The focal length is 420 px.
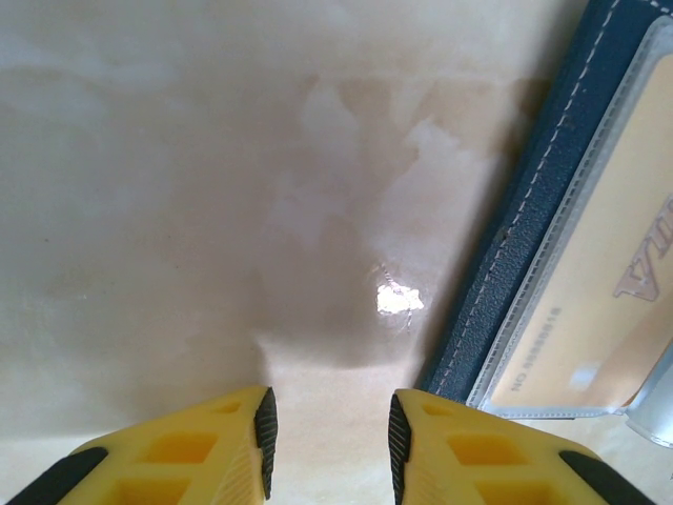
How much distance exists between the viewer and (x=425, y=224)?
0.090 meters

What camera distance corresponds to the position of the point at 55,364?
81 mm

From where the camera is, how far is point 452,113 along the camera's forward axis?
8.1 cm

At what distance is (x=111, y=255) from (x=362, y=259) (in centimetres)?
4.9

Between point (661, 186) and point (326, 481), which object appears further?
point (326, 481)

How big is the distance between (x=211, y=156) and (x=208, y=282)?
25 mm

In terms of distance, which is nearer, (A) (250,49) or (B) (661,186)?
(A) (250,49)

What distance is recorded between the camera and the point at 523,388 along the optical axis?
10.7 cm

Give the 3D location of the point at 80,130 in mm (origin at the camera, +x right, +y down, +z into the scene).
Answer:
(-40, -20, 65)

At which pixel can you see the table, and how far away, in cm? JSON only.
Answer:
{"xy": [210, 158], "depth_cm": 7.3}

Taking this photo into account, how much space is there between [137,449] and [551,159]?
0.300ft

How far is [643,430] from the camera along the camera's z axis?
0.419 feet

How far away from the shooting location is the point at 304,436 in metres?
0.107

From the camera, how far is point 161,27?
63mm

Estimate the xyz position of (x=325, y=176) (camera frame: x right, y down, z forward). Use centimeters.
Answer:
(-0.1, -1.5, 7.9)

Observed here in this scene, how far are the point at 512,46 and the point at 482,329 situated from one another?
6.1 centimetres

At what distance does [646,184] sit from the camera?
3.52 inches
